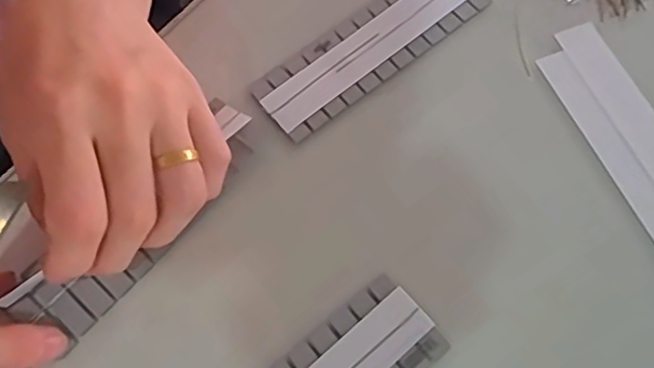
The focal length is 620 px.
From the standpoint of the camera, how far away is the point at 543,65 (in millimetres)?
296

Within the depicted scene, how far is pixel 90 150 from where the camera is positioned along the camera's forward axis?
0.722ft

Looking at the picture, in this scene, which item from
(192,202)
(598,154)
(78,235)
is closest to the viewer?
(78,235)

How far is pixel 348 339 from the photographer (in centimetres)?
24.9

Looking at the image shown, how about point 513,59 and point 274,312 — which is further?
point 513,59

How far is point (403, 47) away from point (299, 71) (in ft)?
0.170

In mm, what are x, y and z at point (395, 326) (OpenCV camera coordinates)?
(27, 56, 250)

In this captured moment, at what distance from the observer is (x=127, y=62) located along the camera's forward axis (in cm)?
23.2

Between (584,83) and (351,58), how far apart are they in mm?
108

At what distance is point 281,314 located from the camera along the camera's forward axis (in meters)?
0.255

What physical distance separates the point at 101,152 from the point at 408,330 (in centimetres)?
13.5

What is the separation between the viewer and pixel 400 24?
0.306 metres

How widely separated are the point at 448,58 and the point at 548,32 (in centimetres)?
5.2

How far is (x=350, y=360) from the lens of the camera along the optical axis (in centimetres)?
24.5

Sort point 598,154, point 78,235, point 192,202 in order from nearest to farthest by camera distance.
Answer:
1. point 78,235
2. point 192,202
3. point 598,154

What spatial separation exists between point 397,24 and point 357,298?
0.136m

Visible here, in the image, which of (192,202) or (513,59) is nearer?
(192,202)

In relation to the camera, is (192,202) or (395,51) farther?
(395,51)

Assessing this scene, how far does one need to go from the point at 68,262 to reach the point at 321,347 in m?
0.101

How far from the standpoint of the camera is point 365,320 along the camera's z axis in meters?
0.251

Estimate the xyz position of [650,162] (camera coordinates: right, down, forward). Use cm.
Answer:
(14.1, -1.0, 27.8)

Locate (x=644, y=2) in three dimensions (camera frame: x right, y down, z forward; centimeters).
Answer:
(15.5, -8.9, 30.8)

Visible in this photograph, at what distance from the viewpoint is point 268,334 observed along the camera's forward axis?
9.90 inches
